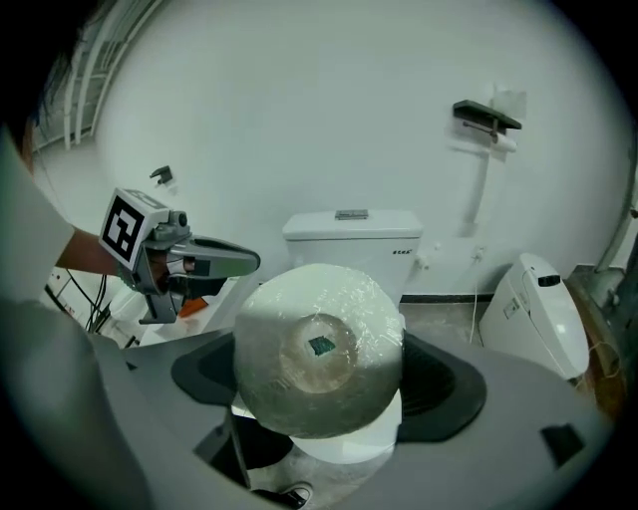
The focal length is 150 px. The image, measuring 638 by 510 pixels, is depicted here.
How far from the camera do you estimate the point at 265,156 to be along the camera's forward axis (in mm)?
578

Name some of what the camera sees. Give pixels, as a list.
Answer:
- black wall-mounted holder (485, 115)

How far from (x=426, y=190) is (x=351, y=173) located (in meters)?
0.319

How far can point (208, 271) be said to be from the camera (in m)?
0.140

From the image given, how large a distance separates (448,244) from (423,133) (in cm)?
52.9

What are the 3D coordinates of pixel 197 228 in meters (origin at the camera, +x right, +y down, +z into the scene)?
(-0.937, -0.202, 0.965)

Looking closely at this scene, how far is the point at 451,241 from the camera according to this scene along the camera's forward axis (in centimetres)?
61.2

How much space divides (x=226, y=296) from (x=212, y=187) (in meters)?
0.637

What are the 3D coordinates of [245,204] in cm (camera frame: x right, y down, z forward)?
(-40.4, -27.5, 75.3)

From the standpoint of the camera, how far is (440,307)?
0.864 metres

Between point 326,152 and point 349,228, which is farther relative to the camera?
point 326,152

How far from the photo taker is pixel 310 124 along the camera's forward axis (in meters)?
0.467

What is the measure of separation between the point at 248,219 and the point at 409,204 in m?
0.826

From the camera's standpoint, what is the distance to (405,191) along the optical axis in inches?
21.44

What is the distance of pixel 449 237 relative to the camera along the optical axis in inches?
23.72

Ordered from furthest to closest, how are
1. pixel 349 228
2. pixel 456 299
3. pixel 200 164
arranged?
1. pixel 456 299
2. pixel 200 164
3. pixel 349 228

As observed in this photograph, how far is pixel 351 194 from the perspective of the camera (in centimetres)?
60.9

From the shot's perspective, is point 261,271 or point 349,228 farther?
point 261,271
